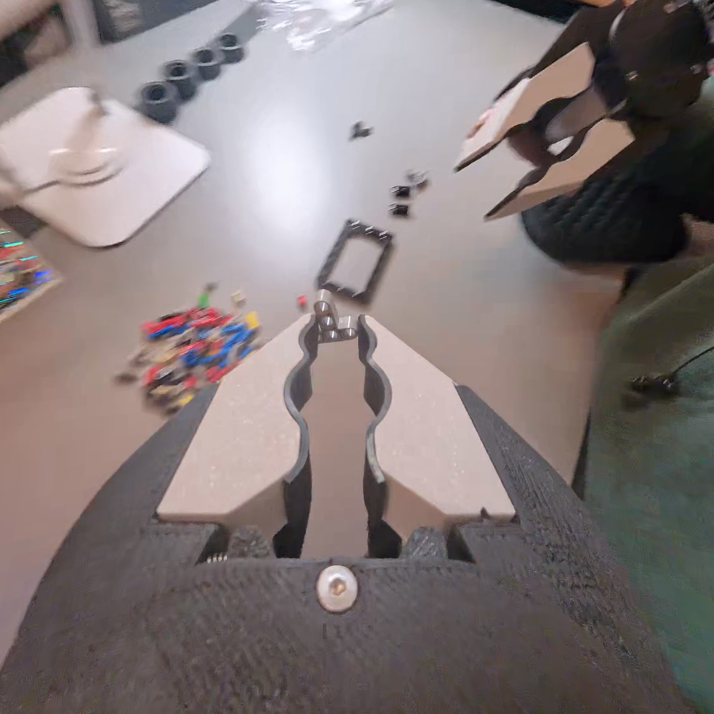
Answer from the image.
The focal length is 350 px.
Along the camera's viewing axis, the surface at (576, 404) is 32.7 centimeters out.
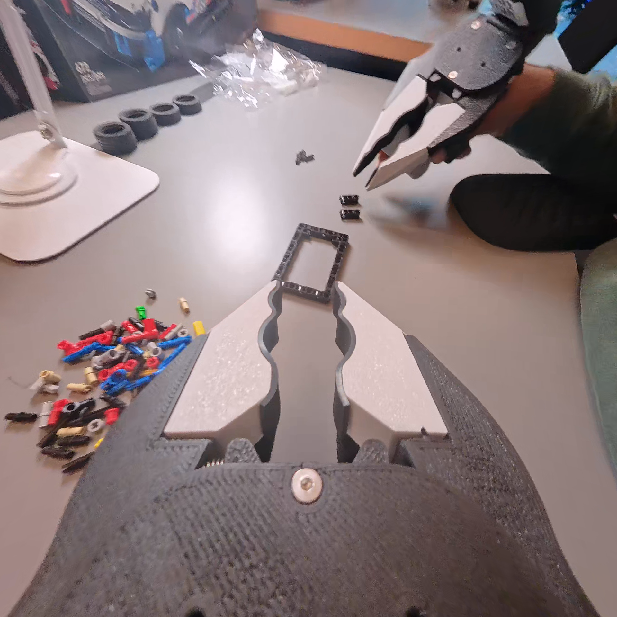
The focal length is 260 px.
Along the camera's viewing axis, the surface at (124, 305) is 21.8 centimeters out.
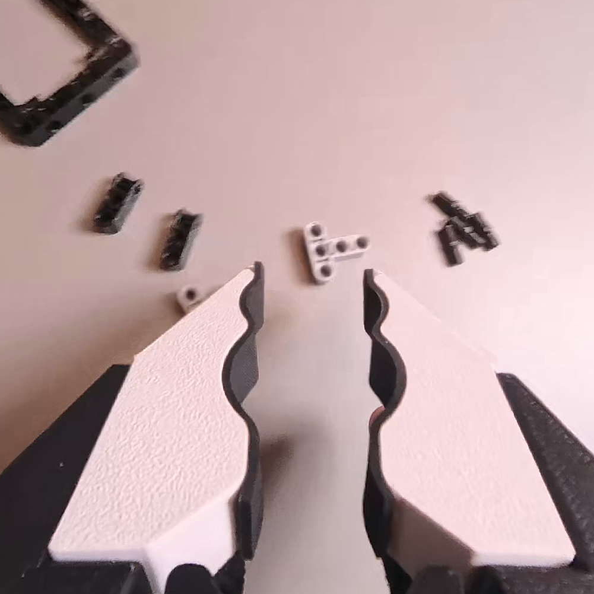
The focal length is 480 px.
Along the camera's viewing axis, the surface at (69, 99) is 18.8 centimeters out.
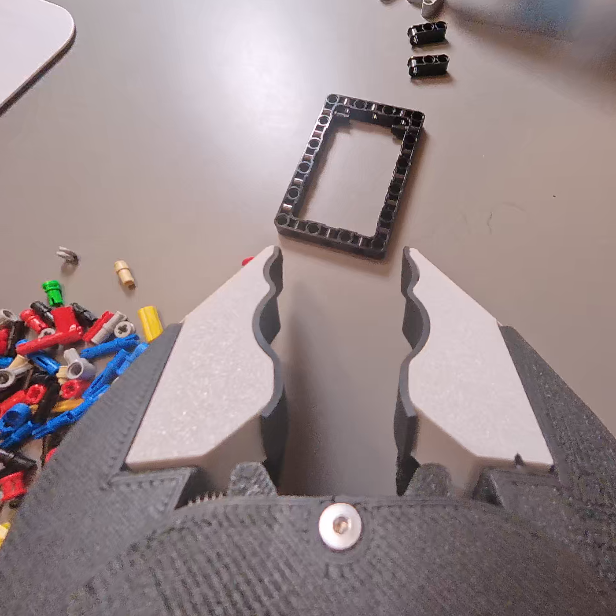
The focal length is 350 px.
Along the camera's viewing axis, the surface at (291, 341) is 16.2 centimeters out.
